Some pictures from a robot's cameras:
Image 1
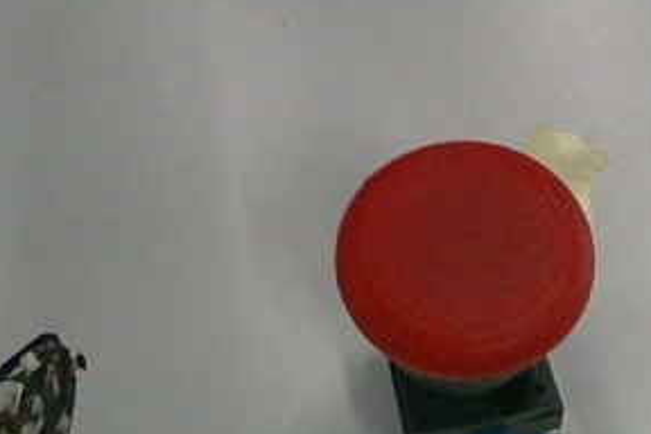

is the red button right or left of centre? right
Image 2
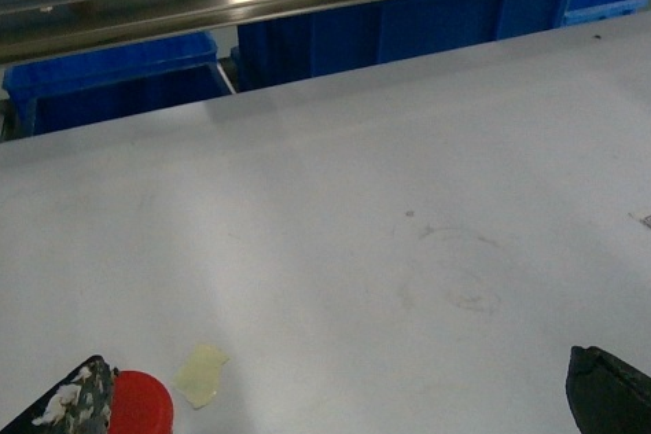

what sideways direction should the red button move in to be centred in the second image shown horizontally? right
